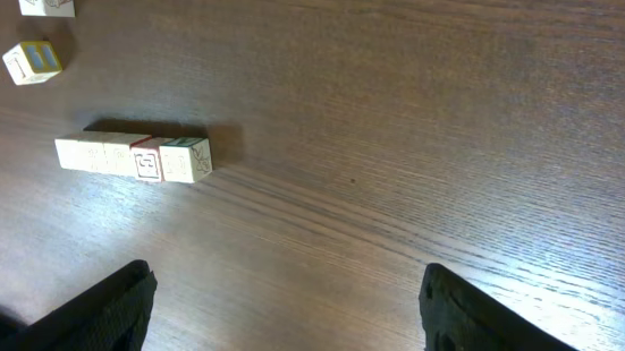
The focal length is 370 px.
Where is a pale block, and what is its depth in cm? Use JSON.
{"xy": [186, 151], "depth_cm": 28.7}
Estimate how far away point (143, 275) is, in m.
0.089
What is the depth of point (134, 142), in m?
0.316
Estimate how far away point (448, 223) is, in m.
0.258
